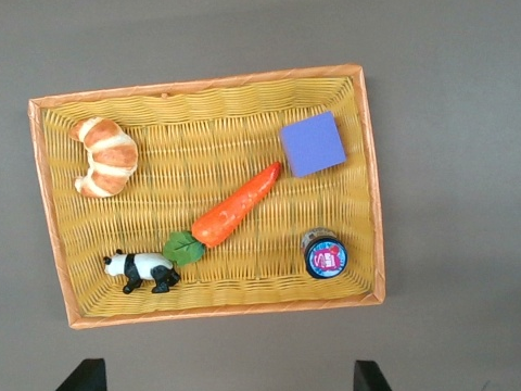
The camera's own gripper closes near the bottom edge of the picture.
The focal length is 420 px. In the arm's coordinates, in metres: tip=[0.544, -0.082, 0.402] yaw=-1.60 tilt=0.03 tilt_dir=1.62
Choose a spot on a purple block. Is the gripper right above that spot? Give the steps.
Purple block: at (312, 142)
Where the gripper would land: (257, 245)
Offset right in the image ≈ 0.067 m
Offset up in the image ≈ 0.128 m
Image right, in the arm's axes = (cos(yaw), sin(yaw)) = (cos(-1.60), sin(-1.60)) = (-0.029, -1.000)
Image up, in the arm's axes = (-sin(yaw), cos(yaw)) = (1.000, -0.029)
Move = offset right × image right + offset up × image up = 0.067 × (-0.029, -1.000) + 0.128 × (1.000, -0.029) = (0.126, -0.071) m
Goal = tip + move = (0.544, -0.082) + (0.126, -0.071) = (0.670, -0.153) m
Length of the move = √(0.126² + (-0.071)²) = 0.145 m
Lined up (within 0.02 m)? 0.145 ≥ 0.02, so no
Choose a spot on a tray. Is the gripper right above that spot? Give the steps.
Tray: at (205, 135)
Where the gripper would land: (257, 245)
Offset right in the image ≈ -0.064 m
Offset up in the image ≈ 0.146 m
Image right, in the arm's axes = (cos(yaw), sin(yaw)) = (cos(-1.60), sin(-1.60)) = (-0.029, -1.000)
Image up, in the arm's axes = (-sin(yaw), cos(yaw)) = (1.000, -0.029)
Move = offset right × image right + offset up × image up = -0.064 × (-0.029, -1.000) + 0.146 × (1.000, -0.029) = (0.148, 0.060) m
Goal = tip + move = (0.544, -0.082) + (0.148, 0.060) = (0.692, -0.022) m
Length of the move = √(0.148² + 0.060²) = 0.160 m
Lined up (within 0.02 m)? 0.160 ≥ 0.02, so no
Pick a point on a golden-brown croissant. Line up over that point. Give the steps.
Golden-brown croissant: at (112, 150)
Where the gripper would land: (257, 245)
Offset right in the image ≈ -0.169 m
Offset up in the image ≈ 0.125 m
Image right, in the arm's axes = (cos(yaw), sin(yaw)) = (cos(-1.60), sin(-1.60)) = (-0.029, -1.000)
Image up, in the arm's axes = (-sin(yaw), cos(yaw)) = (1.000, -0.029)
Move = offset right × image right + offset up × image up = -0.169 × (-0.029, -1.000) + 0.125 × (1.000, -0.029) = (0.130, 0.165) m
Goal = tip + move = (0.544, -0.082) + (0.130, 0.165) = (0.674, 0.083) m
Length of the move = √(0.130² + 0.165²) = 0.210 m
Lined up to begin with (within 0.02 m)? 0.210 ≥ 0.02, so no
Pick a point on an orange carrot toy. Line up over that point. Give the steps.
Orange carrot toy: at (215, 226)
Where the gripper would land: (257, 245)
Offset right in the image ≈ -0.050 m
Offset up in the image ≈ 0.031 m
Image right, in the arm's axes = (cos(yaw), sin(yaw)) = (cos(-1.60), sin(-1.60)) = (-0.029, -1.000)
Image up, in the arm's axes = (-sin(yaw), cos(yaw)) = (1.000, -0.029)
Move = offset right × image right + offset up × image up = -0.050 × (-0.029, -1.000) + 0.031 × (1.000, -0.029) = (0.032, 0.049) m
Goal = tip + move = (0.544, -0.082) + (0.032, 0.049) = (0.576, -0.033) m
Length of the move = √(0.032² + 0.049²) = 0.059 m
Lined up to begin with (within 0.02 m)? 0.059 ≥ 0.02, so no
